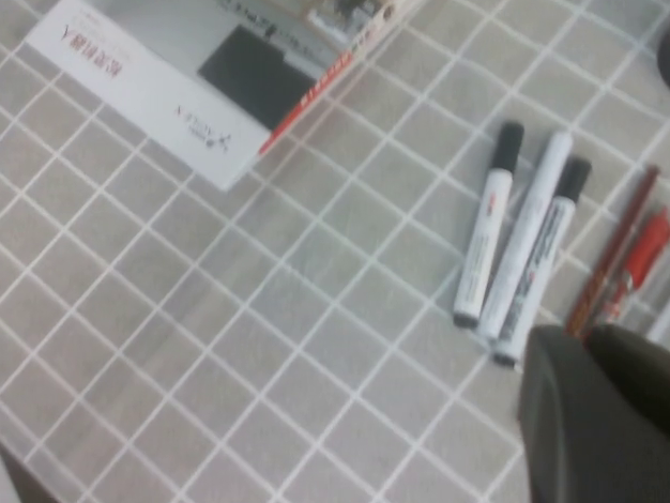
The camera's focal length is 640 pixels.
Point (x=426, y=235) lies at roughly 17.2 inches from the camera.
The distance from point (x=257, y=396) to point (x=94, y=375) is 4.5 inches.
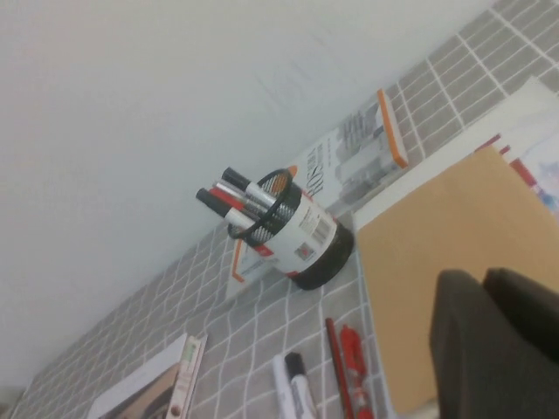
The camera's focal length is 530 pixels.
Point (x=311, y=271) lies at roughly 21.0 inches from the camera.
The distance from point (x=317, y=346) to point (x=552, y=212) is 8.7 inches.
